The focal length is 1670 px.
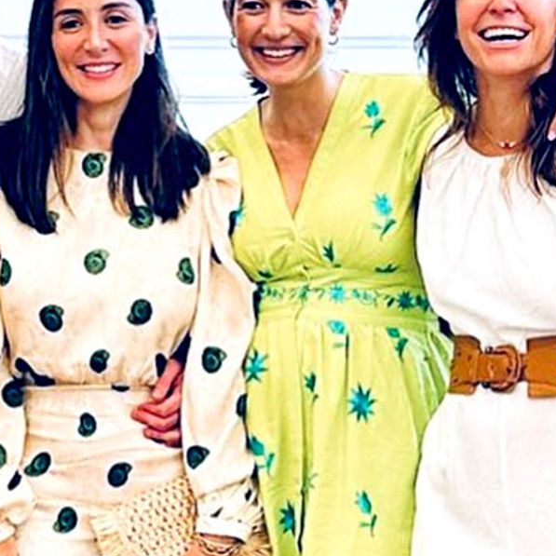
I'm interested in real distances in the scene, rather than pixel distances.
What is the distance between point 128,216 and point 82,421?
285 millimetres

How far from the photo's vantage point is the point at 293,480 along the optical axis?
7.38 ft

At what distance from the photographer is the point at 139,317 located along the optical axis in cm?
224

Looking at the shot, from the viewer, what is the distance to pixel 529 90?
2.15m

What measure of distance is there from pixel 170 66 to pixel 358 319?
1650 millimetres

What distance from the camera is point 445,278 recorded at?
7.08 feet

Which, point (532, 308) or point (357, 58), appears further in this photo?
point (357, 58)

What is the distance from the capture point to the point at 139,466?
225 centimetres

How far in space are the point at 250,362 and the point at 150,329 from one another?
0.14m

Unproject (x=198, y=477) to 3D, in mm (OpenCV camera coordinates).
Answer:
(-106, 268, 2234)

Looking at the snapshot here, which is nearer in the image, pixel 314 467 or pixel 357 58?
pixel 314 467

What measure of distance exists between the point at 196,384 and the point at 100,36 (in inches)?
19.2

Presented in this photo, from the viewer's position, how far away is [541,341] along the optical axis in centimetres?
209

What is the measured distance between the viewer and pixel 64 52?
226 cm

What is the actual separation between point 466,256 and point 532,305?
0.11m

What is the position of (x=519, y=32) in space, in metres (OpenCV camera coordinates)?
(0.30, -0.31, 2.11)

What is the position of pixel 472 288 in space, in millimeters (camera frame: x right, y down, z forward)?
(246, 13, 2124)

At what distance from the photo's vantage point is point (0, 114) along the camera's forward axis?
2.43 m

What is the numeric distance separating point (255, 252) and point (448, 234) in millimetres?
277

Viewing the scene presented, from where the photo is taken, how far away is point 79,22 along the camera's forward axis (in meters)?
2.26
